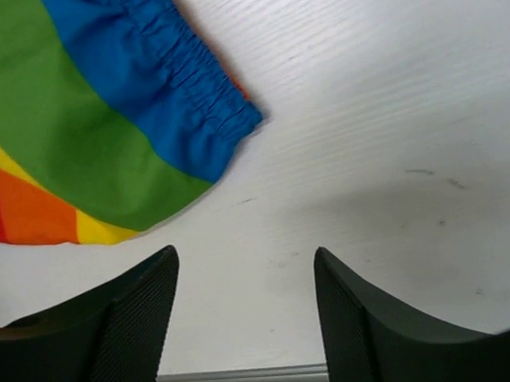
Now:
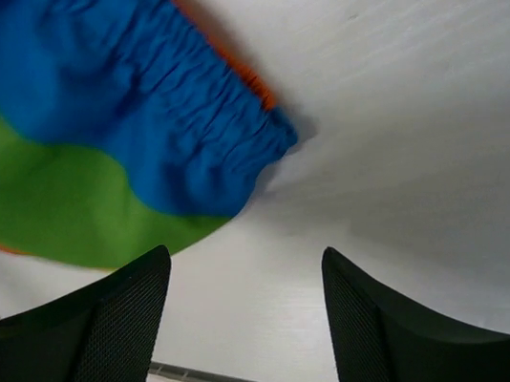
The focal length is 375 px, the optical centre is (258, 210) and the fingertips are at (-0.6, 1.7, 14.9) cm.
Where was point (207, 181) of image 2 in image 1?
[204, 145]
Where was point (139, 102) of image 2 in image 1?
[168, 93]
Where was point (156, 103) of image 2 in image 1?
[180, 92]
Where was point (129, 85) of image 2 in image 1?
[165, 81]
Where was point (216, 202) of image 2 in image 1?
[205, 167]
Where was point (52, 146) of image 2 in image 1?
[112, 110]
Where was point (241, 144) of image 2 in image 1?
[229, 119]
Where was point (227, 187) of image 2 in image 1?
[215, 153]
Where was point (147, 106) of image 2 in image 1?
[174, 94]
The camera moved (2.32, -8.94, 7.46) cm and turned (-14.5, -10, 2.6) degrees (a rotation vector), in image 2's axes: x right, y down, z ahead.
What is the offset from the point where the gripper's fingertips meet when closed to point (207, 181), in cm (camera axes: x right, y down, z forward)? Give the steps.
In image 1: (204, 145)
Lens distortion: small
Without the rotation = (204, 145) rotated by (14.5, 10, -2.6) degrees = (263, 43)
Shift in y = 43 - 181 = -138 px
Pixels from centre = 43 - 210 = -167 px
Depth = (focal length * move down - pixels from centre * move ahead) / shift = (375 * (-8.94) - (-167) * 7.46) / (-138) = (-3352.5 - (-1245.82)) / (-138) = -2106.68 / (-138) = 15.3 cm
Right of the camera = (x - centre x) * depth / focal length = (207 - 258) * 15.3 / 375 = -2.1 cm
Down from the camera = (y - centre y) * depth / focal length = (181 - 210) * 15.3 / 375 = -1.2 cm
From the fingertips = (right, down, depth) - fingertips = (-2.1, -1.2, 15.3) - (-0.6, 1.7, 14.9) = (-1.5, -2.9, 0.4) cm
Would closing now pinch that exact spot? no
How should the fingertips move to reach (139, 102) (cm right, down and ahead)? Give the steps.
In image 1: (168, 93)
Lens distortion: small
Without the rotation = (168, 93) rotated by (14.5, 10, -2.6) degrees = (221, -14)
Shift in y = -14 - 102 = -116 px
Pixels from centre = -14 - 210 = -224 px
Depth = (focal length * move down - pixels from centre * move ahead) / shift = (375 * (-8.94) - (-224) * 7.46) / (-116) = (-3352.5 - (-1671.04)) / (-116) = -1681.46 / (-116) = 14.5 cm
Right of the camera = (x - centre x) * depth / focal length = (139 - 258) * 14.5 / 375 = -4.6 cm
Down from the camera = (y - centre y) * depth / focal length = (102 - 210) * 14.5 / 375 = -4.2 cm
From the fingertips = (right, down, depth) - fingertips = (-4.6, -4.2, 14.5) - (-0.6, 1.7, 14.9) = (-4.0, -5.9, -0.4) cm
Would closing now pinch that exact spot? no
